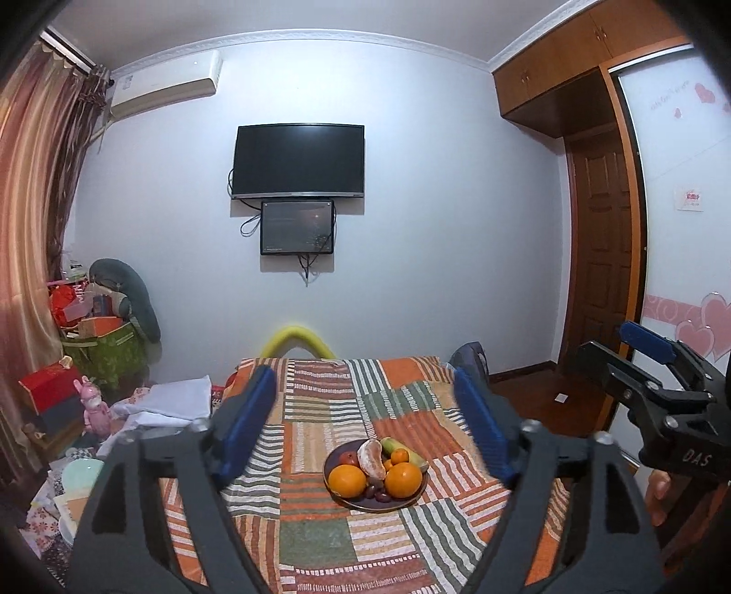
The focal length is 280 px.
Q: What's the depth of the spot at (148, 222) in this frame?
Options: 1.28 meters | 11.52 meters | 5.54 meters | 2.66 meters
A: 1.28 meters
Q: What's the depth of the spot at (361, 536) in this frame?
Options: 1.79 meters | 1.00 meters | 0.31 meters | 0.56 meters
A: 0.31 meters
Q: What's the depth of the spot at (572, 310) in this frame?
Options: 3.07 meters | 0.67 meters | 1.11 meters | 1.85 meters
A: 1.85 meters
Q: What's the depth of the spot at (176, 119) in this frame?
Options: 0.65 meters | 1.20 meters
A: 1.20 meters
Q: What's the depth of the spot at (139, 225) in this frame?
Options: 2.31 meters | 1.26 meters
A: 1.26 meters
